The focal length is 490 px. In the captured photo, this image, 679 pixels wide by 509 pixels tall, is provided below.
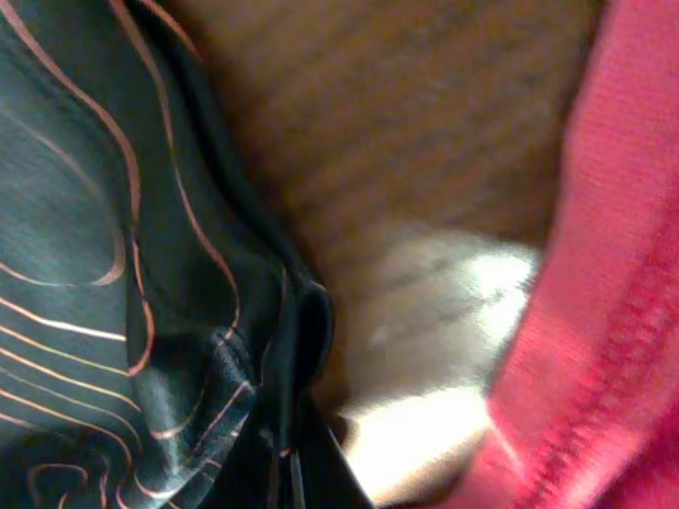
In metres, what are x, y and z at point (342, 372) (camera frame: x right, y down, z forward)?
(0.000, 0.020, 0.085)

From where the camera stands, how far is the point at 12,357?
102 millimetres

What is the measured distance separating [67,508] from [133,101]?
11.9 cm

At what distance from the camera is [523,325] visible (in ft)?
0.235

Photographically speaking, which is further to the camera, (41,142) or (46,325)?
(46,325)

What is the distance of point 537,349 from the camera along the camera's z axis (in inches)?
2.86

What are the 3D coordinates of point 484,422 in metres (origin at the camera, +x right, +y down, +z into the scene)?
(0.024, 0.028, 0.085)

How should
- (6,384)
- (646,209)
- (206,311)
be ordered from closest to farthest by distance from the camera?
(646,209) < (206,311) < (6,384)

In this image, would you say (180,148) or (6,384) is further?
(6,384)

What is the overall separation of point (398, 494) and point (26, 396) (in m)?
0.087

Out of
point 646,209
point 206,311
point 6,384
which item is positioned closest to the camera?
point 646,209

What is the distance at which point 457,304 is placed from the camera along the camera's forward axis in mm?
74

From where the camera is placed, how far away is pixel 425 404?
0.085 meters

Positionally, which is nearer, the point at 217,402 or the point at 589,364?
the point at 589,364

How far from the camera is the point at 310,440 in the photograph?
76mm

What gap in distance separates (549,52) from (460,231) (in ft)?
0.076

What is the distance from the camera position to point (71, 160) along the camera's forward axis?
7.7 cm

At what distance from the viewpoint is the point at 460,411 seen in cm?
8.5

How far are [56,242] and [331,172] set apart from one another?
0.180 feet

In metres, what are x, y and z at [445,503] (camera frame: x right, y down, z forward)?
(0.021, 0.049, 0.098)

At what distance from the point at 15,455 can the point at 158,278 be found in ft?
0.271

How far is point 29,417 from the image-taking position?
11.2 centimetres
